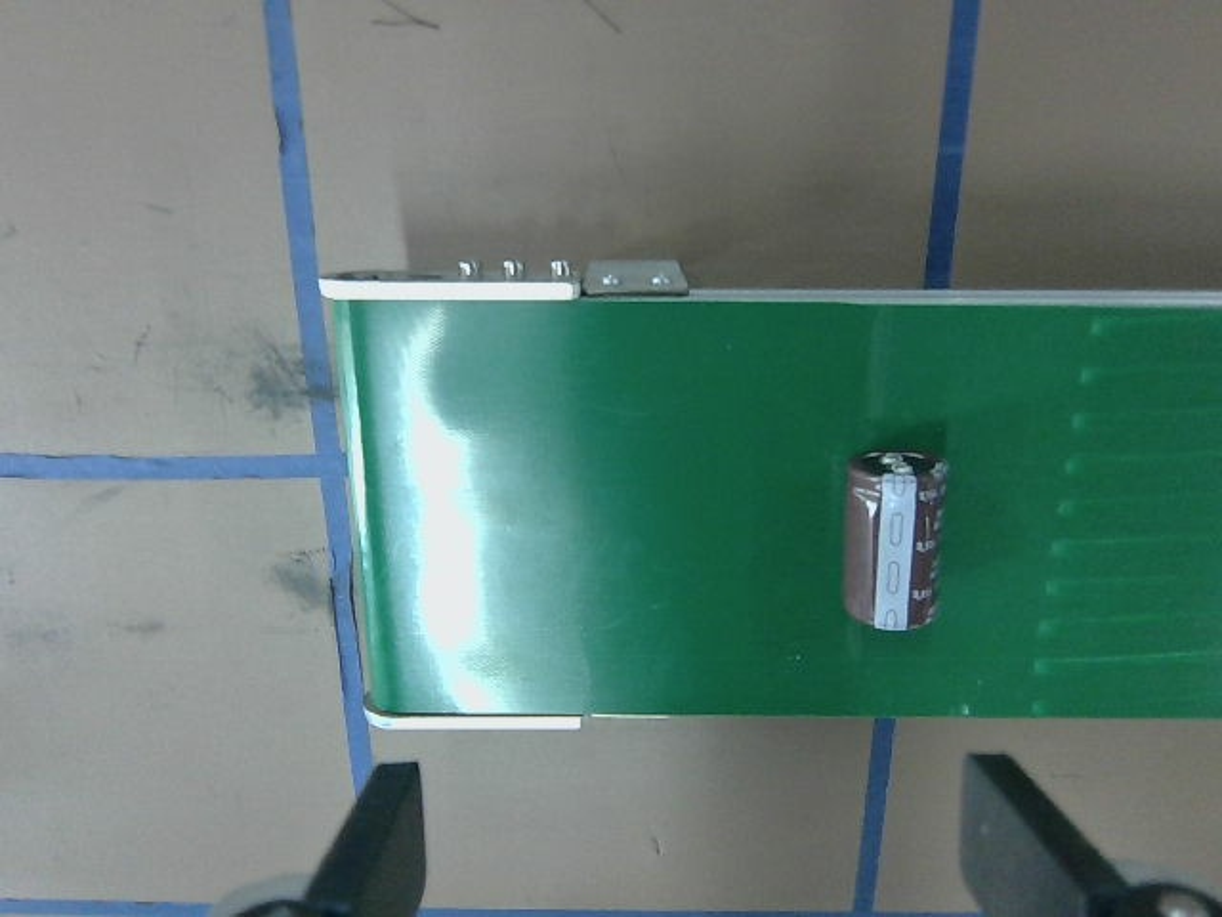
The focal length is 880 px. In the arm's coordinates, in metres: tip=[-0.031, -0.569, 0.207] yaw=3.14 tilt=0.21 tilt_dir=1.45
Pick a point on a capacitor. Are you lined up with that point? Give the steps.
Capacitor: at (898, 488)
Going straight down, the gripper lands at: (663, 498)
Error right in the picture ≈ 0.073 m
Error up in the picture ≈ 0.010 m
Picture right, in the arm's axes = (cos(yaw), sin(yaw)) = (cos(3.14), sin(3.14)) = (-1.000, 0.002)
Picture up, in the arm's axes = (-sin(yaw), cos(yaw)) = (-0.002, -1.000)
Move = error right × picture right + error up × picture up = 0.073 × (-1.000, 0.002) + 0.010 × (-0.002, -1.000) = (-0.073, -0.010) m
Target = tip + move = (-0.031, -0.569) + (-0.073, -0.010) = (-0.104, -0.579) m
Distance to move = √((-0.073)² + (-0.010)²) = 0.074 m
Lined up (within 0.02 m)? 0.074 ≥ 0.02, so no
